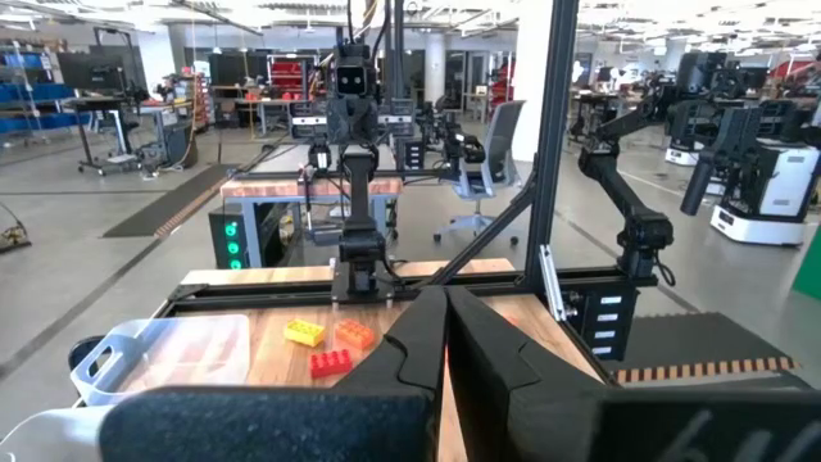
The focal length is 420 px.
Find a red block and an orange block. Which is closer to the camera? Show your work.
Red block: pixel (331, 363), depth ≈ 62.8 cm
Orange block: pixel (354, 334), depth ≈ 70.0 cm
Comparison: 62.8 < 70.0
Answer: red block
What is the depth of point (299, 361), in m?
0.662
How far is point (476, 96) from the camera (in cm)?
492.1
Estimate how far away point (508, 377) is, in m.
0.064
